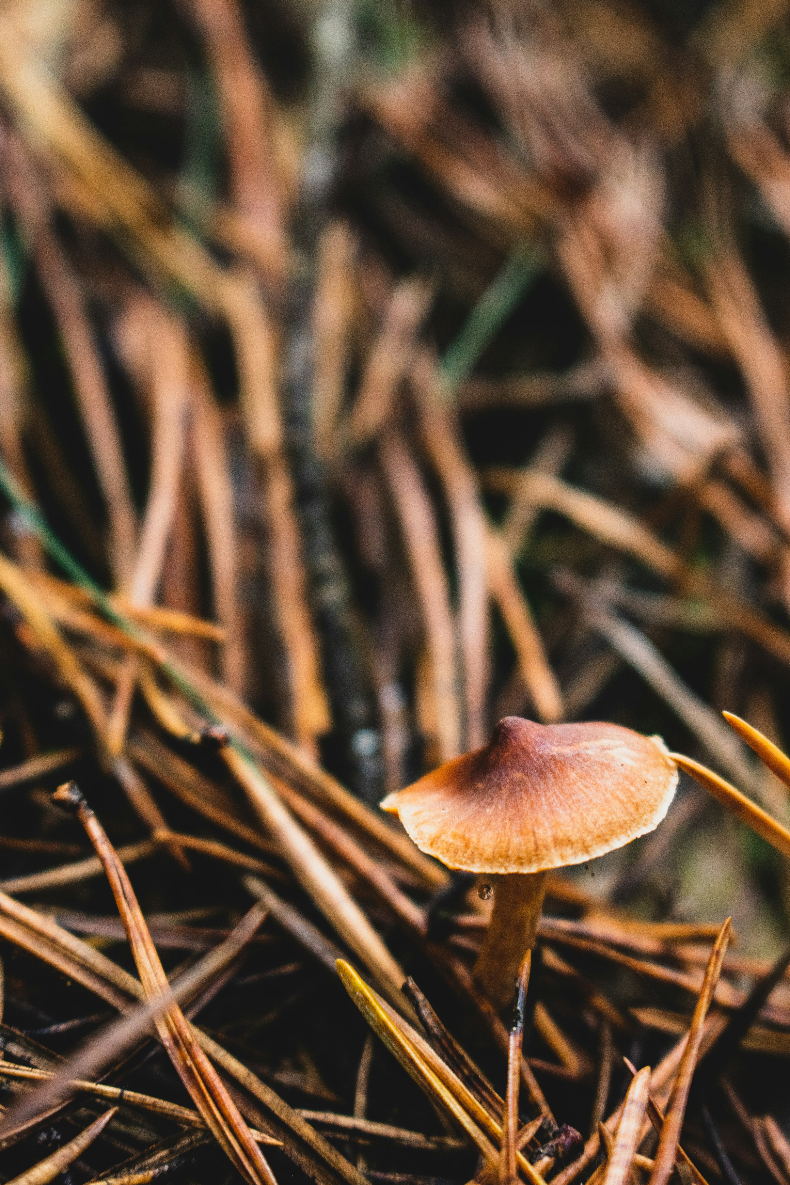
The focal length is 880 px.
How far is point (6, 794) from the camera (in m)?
0.066
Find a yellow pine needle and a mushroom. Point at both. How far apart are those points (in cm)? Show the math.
Yellow pine needle: pixel (411, 1058), depth ~ 5.3 cm
Mushroom: pixel (533, 818), depth ~ 5.2 cm
Offset across the image ~ 1.6 cm
Depth offset = 5.3 - 5.2 = 0.1 cm
Distance = sqrt(offset across the image**2 + depth offset**2) = sqrt(1.6**2 + 0.1**2) = 1.6 cm
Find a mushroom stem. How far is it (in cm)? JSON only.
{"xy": [509, 933], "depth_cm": 5.7}
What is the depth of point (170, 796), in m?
0.068
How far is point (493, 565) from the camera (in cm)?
9.2
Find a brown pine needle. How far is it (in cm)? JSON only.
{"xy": [426, 582], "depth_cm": 8.8}
